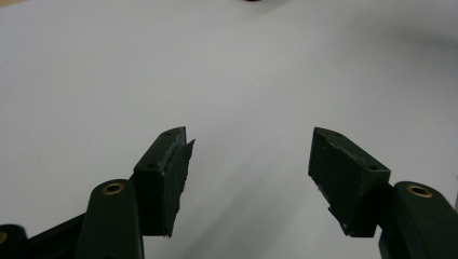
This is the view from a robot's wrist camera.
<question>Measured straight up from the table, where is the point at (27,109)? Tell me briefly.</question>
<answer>It's 0.0 centimeters up.</answer>
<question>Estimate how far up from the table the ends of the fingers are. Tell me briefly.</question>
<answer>The drop is 7.9 centimeters.</answer>
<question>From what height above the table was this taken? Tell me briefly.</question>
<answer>The camera is at 17.5 centimeters.</answer>
